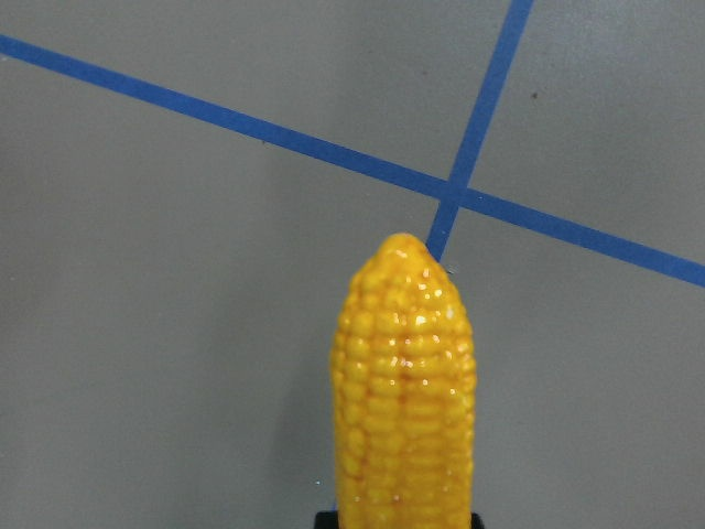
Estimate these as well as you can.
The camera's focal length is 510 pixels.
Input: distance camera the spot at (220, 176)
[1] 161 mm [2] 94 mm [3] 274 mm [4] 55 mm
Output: 3
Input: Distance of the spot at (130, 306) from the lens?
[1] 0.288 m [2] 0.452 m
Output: 1
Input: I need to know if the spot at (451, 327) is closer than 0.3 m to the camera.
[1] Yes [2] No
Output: 1
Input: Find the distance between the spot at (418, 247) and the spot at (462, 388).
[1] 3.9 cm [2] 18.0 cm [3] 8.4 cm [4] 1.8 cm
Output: 1
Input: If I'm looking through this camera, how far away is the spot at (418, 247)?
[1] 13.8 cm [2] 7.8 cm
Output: 1
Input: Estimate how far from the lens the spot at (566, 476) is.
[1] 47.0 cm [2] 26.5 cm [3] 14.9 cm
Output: 2
